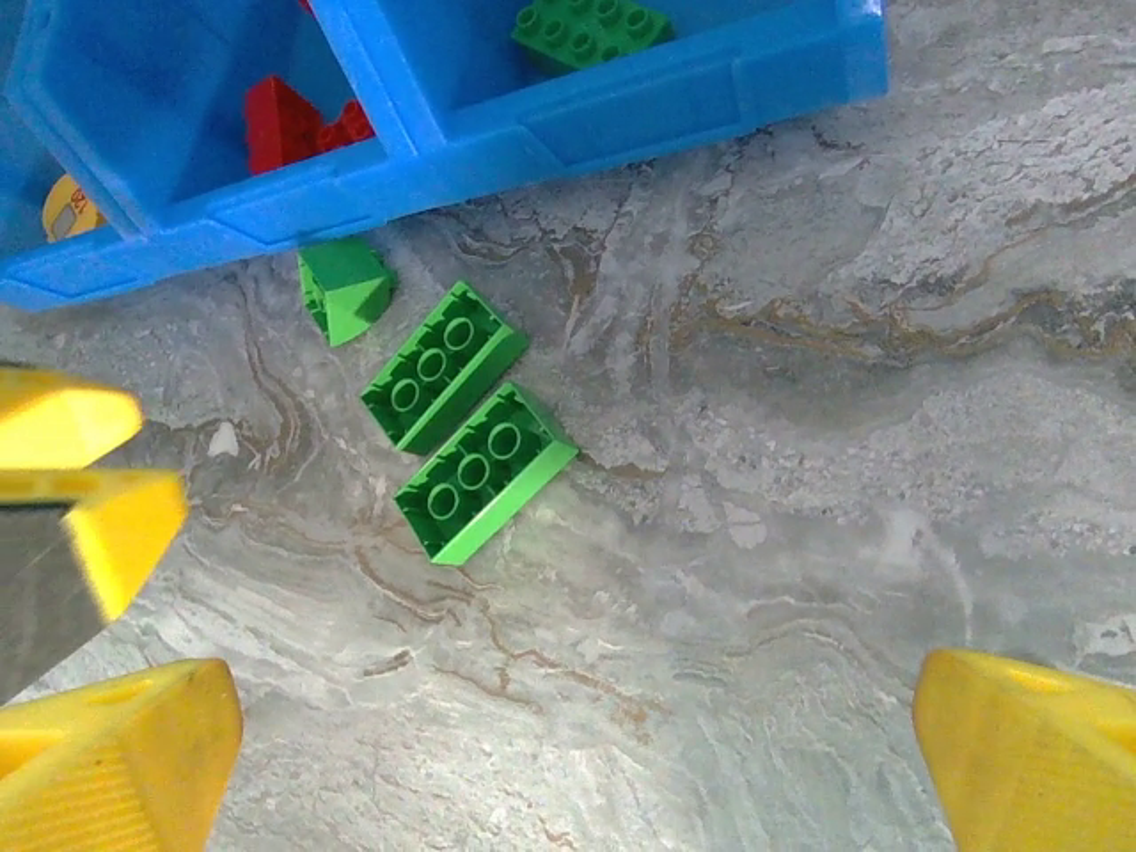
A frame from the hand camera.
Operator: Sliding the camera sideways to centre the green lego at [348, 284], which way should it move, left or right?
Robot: Left
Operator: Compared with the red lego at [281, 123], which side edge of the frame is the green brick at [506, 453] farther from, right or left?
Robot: Left
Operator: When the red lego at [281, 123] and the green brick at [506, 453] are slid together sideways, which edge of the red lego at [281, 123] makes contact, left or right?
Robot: Right
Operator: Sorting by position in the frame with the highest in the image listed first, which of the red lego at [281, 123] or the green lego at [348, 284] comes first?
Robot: The red lego
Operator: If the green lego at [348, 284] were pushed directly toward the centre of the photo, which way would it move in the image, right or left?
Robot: Right
